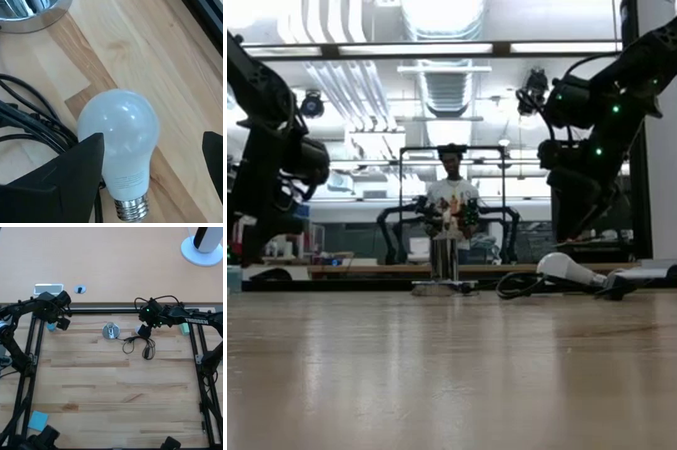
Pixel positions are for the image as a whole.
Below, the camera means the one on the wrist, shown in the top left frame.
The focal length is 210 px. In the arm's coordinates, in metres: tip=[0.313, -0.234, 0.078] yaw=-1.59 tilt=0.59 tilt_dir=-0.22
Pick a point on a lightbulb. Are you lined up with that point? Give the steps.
Lightbulb: pixel (118, 151)
Spot straight below the gripper: (148, 142)
Gap right in the picture: about -0.020 m
Gap up in the picture: about -0.006 m
Picture right, in the arm's axes = (cos(yaw), sin(yaw)) = (cos(-1.59), sin(-1.59)) = (-0.019, -1.000)
Picture up, in the arm's axes = (-sin(yaw), cos(yaw)) = (1.000, -0.019)
Move = gap right * picture right + gap up * picture up = -0.020 * (-0.019, -1.000) + (-0.006) * (1.000, -0.019) = (-0.006, 0.020) m
New position = tip + move = (0.313, -0.234) + (-0.006, 0.020) = (0.307, -0.214) m
Length of the move = sqrt((-0.006)^2 + 0.020^2) = 0.021 m
Lined up (within 0.02 m)? 0.021 >= 0.02, so no
